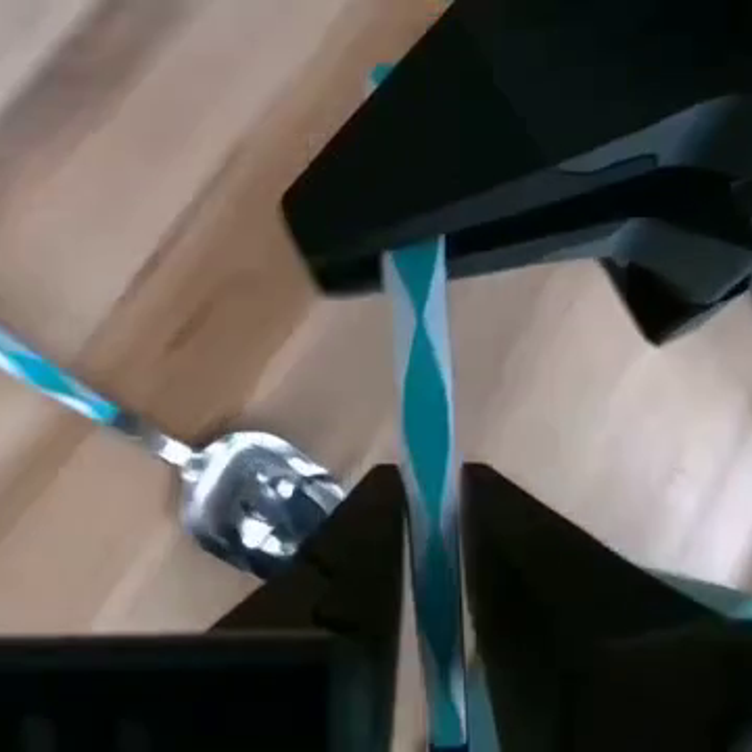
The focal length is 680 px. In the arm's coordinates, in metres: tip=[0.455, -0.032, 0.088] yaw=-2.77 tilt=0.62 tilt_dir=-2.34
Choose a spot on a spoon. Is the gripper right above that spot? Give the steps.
Spoon: at (264, 494)
Spot straight below the gripper: (226, 411)
Offset right in the image ≈ 0.007 m
Offset up in the image ≈ -0.022 m
Image right, in the arm's axes = (cos(yaw), sin(yaw)) = (cos(-2.77), sin(-2.77)) = (-0.932, -0.363)
Image up, in the arm's axes = (-sin(yaw), cos(yaw)) = (0.363, -0.932)
Move = offset right × image right + offset up × image up = 0.007 × (-0.932, -0.363) + (-0.022) × (0.363, -0.932) = (-0.015, 0.018) m
Goal = tip + move = (0.455, -0.032) + (-0.015, 0.018) = (0.440, -0.014) m
Length of the move = √((-0.015)² + 0.018²) = 0.023 m
Lined up (within 0.02 m)? 0.023 ≥ 0.02, so no
